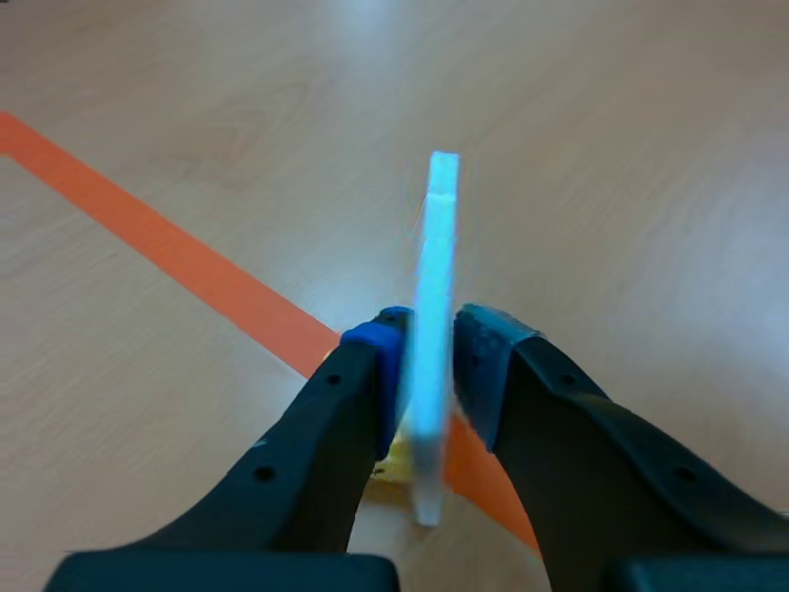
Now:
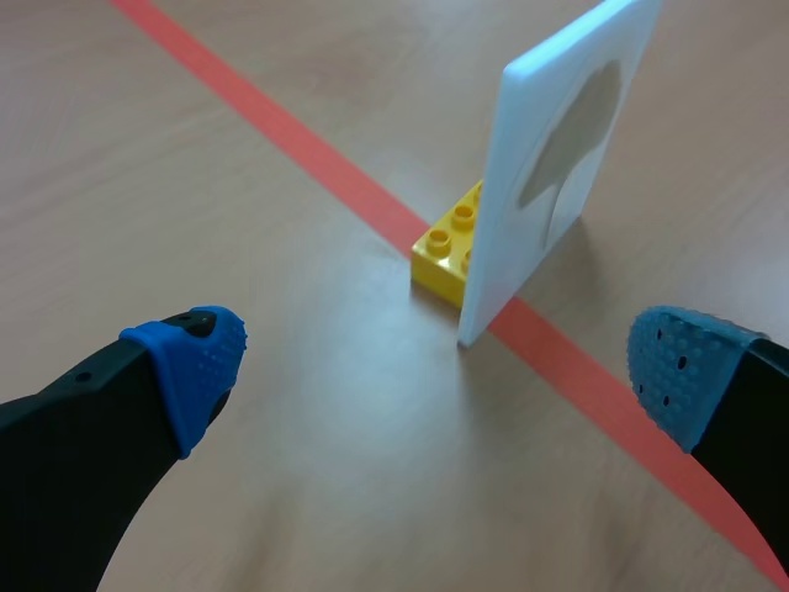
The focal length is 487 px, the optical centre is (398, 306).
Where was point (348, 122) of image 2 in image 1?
[219, 209]
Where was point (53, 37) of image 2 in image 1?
out of view
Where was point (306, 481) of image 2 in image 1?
out of view
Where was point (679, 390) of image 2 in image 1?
on the gripper
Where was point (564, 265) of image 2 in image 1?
hidden
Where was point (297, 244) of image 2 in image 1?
[161, 376]
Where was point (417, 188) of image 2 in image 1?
[303, 277]
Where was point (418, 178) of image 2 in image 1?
[304, 264]
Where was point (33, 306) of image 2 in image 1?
out of view
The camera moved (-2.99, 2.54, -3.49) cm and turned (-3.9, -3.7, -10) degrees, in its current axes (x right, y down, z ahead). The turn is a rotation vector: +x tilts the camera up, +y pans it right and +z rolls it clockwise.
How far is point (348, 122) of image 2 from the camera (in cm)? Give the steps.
Match in image 1: (219, 209)
Lens distortion: small
Corrected for the turn = (219, 209) rotated by (3.9, 3.7, 10) degrees = (273, 149)
Shift in x = 273 − 348 = -75 px
Pixels from centre = 273 − 398 = -125 px
Depth = (focal length × move right − pixels from centre × move ahead) ÷ shift = (487 × (-2.99) − (-125) × (-3.49)) ÷ (-75) = (-1456.13 − 436.25) ÷ (-75) = -1892.38 ÷ (-75) = 25.2 cm
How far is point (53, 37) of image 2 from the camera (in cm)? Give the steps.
Match in image 1: out of view, so can't triangulate
Estimated depth ≈ 30.0 cm
